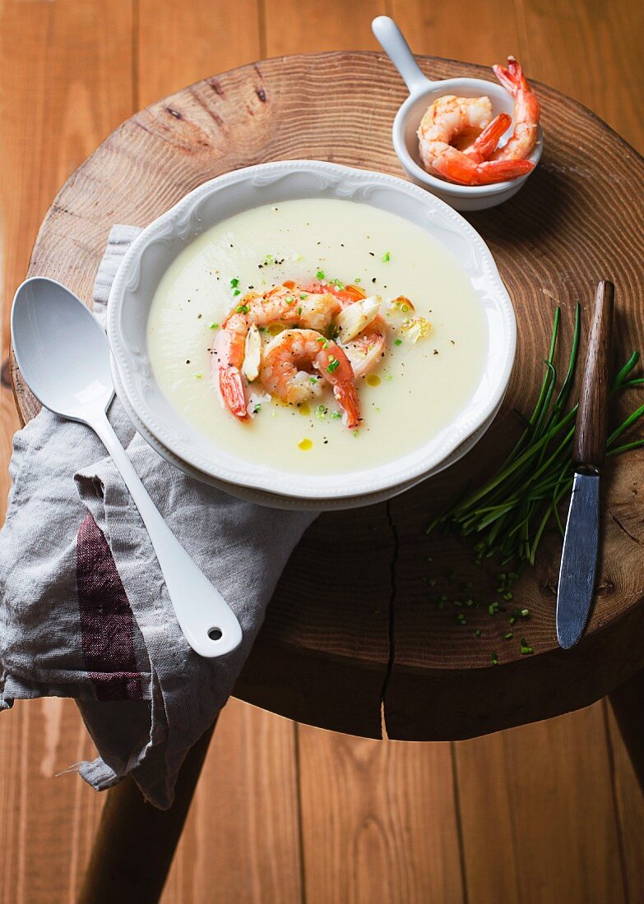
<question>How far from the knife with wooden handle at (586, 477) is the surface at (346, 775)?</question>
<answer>A string stretched from the surface at (346, 775) to the knife with wooden handle at (586, 477) would measure 14.5 inches.</answer>
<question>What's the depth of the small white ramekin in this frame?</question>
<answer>The distance between the lens and the small white ramekin is 33.9 inches.</answer>
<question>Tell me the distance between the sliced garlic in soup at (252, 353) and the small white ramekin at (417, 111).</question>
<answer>As the crow flies, the sliced garlic in soup at (252, 353) to the small white ramekin at (417, 111) is 8.5 inches.</answer>
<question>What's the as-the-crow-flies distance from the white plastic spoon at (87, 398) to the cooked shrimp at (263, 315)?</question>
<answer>Measured in 3D, the distance from the white plastic spoon at (87, 398) to the cooked shrimp at (263, 315) is 4.2 inches.</answer>
